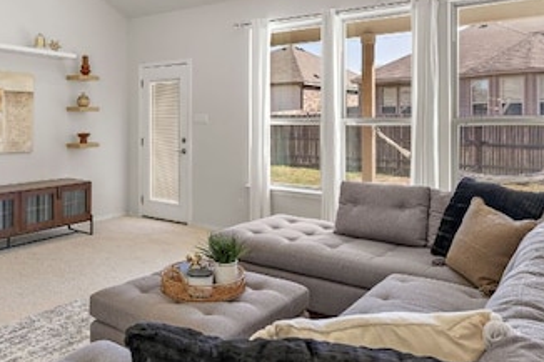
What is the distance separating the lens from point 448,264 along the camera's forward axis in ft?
9.76

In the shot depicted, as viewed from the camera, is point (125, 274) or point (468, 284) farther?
point (125, 274)

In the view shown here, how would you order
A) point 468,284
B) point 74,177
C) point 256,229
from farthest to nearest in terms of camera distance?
point 74,177 > point 256,229 > point 468,284

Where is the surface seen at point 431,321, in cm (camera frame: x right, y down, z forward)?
(32, 28, 115)

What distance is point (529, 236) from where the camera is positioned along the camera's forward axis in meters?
2.27

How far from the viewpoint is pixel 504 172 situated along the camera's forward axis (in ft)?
14.2

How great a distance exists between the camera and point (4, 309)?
326 centimetres

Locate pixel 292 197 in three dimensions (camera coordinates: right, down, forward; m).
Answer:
(0.18, 0.15, 5.30)

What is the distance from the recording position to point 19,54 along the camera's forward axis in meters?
4.90

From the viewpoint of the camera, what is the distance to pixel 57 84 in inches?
211

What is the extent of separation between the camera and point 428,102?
4.36m

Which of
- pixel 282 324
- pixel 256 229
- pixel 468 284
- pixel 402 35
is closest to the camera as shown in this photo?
pixel 282 324

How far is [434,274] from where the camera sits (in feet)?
9.59

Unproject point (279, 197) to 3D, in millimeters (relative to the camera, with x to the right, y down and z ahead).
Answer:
(52, 153, 5386)

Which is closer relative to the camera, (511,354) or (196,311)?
(511,354)

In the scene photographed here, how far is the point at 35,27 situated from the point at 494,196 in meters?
4.53

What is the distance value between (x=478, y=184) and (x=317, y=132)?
84.7 inches

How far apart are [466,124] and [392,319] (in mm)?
3570

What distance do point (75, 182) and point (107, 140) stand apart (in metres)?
1.05

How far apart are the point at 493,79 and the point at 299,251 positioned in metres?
2.23

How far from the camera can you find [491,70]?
14.0ft

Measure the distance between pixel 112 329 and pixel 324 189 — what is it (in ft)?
9.52

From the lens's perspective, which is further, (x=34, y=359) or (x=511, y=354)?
(x=34, y=359)
